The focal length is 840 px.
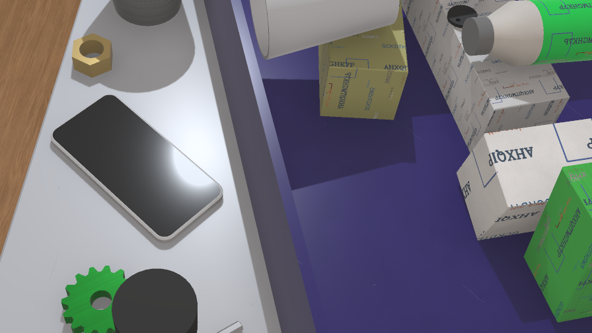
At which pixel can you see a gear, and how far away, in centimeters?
(86, 298), 60.7 centimeters

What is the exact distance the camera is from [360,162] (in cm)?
70.6

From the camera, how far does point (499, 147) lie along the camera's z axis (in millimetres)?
630

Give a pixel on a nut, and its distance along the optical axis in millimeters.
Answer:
(91, 47), 743 millimeters

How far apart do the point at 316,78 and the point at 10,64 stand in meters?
1.201

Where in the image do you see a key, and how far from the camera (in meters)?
[462, 13], 0.714 meters

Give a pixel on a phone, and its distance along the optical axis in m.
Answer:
[137, 167], 0.677 m

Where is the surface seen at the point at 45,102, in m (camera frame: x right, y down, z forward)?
(-0.512, -0.131, 1.726)

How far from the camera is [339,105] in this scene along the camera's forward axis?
2.351 ft

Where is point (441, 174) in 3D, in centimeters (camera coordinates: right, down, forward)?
(12.2, 0.7, 70.7)

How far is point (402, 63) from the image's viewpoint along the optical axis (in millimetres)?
685

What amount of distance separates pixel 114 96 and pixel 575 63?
0.425 metres

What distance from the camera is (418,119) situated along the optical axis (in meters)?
0.738

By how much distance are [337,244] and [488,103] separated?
0.165 m

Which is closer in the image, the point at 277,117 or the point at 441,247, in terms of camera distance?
the point at 441,247

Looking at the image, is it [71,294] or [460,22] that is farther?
[460,22]

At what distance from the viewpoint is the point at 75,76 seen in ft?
2.404

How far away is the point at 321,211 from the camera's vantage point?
0.676m

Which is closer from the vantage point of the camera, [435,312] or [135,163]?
[435,312]

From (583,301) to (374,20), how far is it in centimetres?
26.5

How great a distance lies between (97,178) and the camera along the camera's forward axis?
668mm
